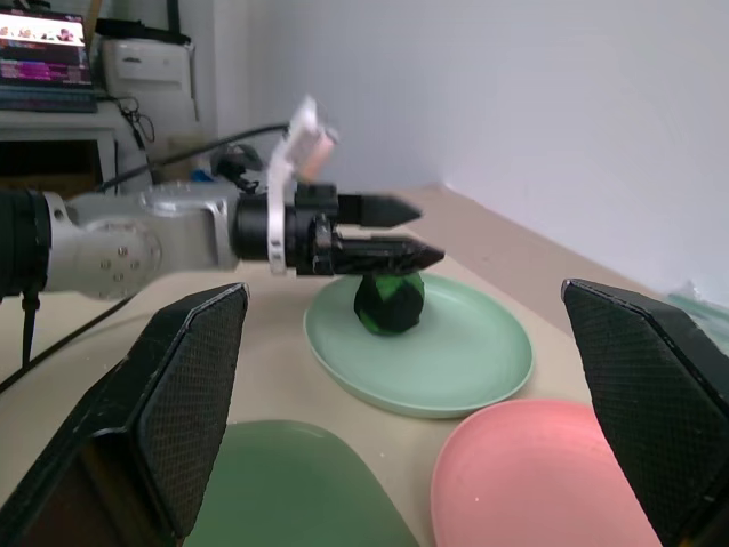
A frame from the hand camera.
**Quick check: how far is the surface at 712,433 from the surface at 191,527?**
0.076 m

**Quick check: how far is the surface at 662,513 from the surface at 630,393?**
0.018 m

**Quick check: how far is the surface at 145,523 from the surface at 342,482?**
0.226 m

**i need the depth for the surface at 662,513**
0.070 m

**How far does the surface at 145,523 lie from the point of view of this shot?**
0.063 m

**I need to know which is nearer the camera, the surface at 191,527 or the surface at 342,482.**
the surface at 191,527

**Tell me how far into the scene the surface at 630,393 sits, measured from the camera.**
0.077 m

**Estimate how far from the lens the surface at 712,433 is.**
0.060 m

